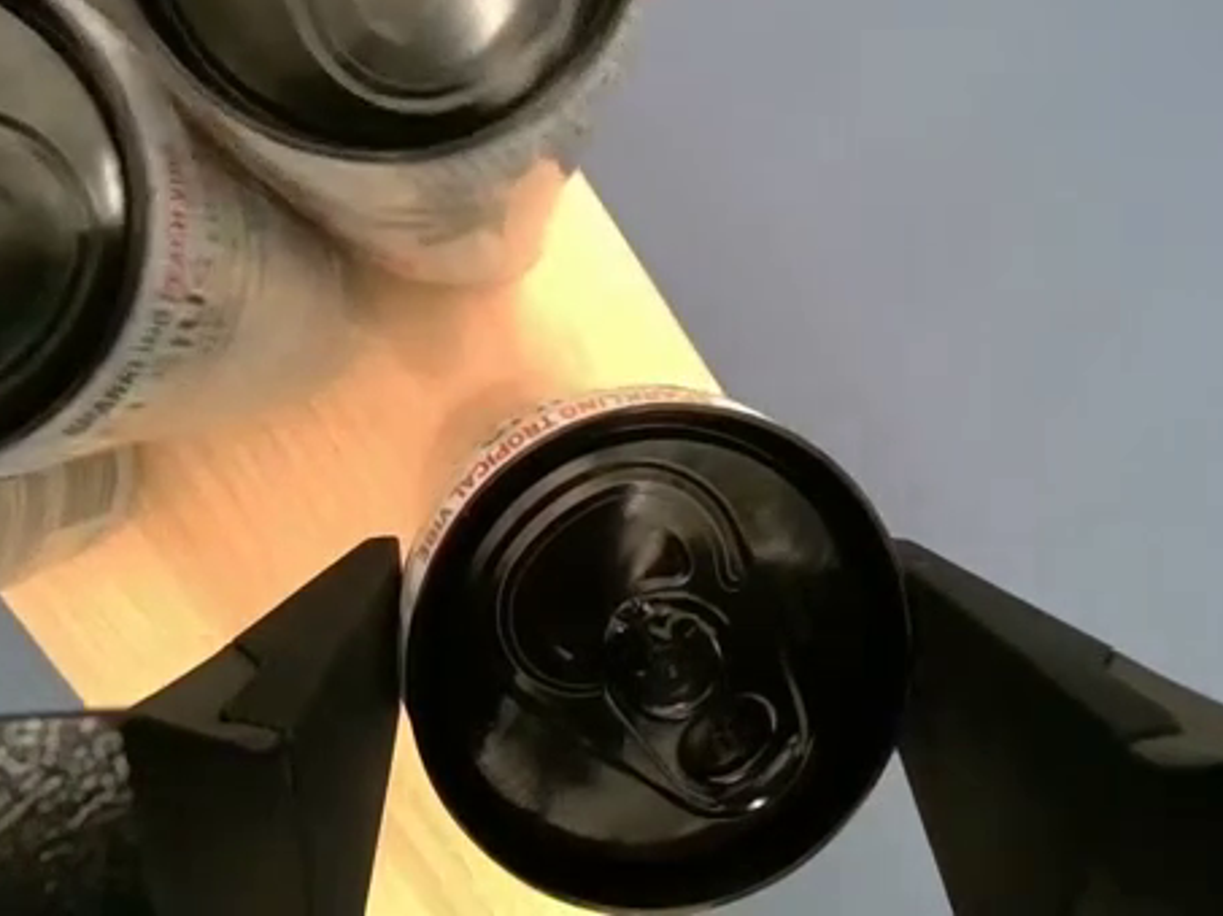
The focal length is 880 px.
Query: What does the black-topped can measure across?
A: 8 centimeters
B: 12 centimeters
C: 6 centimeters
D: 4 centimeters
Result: C
